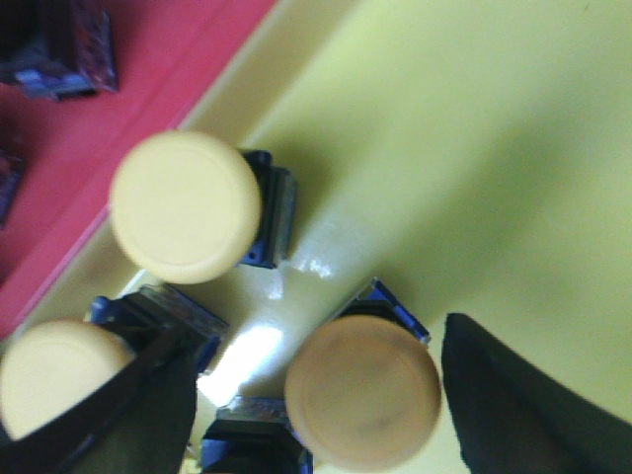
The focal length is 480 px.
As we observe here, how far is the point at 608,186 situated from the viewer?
0.177m

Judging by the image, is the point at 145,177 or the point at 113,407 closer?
the point at 113,407

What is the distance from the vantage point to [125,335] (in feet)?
0.455

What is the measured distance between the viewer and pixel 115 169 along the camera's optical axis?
174 millimetres

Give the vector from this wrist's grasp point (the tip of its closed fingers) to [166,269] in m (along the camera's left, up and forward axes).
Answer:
(0.039, 0.021, 0.005)

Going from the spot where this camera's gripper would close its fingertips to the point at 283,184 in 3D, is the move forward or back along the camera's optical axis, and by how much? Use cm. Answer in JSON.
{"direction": "forward", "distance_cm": 4.8}

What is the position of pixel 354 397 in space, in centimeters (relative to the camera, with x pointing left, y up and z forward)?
(-0.8, -3.9, 11.1)

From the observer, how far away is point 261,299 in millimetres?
193

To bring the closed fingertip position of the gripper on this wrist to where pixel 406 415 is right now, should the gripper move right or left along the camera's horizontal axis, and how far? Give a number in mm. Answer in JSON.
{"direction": "right", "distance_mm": 19}

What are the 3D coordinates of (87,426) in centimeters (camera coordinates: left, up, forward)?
(3.5, -3.0, 7.4)

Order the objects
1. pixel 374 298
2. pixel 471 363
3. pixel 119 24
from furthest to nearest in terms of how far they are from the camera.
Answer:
pixel 119 24
pixel 374 298
pixel 471 363

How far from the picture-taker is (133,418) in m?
0.081

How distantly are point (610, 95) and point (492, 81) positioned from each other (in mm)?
42

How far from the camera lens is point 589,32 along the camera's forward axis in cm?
17.9

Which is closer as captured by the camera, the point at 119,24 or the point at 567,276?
the point at 567,276

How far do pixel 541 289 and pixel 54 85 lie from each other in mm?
196

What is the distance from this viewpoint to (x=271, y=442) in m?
0.149

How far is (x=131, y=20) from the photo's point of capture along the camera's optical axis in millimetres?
202

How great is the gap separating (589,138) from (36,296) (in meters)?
0.209

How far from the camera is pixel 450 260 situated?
0.601 feet

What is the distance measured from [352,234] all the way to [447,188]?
0.132ft

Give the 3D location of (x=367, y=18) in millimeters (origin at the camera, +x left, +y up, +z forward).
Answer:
(-19, 81, 189)

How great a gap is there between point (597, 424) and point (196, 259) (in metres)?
0.090

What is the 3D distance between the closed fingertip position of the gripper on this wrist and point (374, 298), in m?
0.055

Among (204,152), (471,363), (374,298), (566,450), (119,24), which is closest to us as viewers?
(566,450)

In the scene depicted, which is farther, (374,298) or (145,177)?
(374,298)

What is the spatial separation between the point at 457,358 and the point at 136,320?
0.343 ft
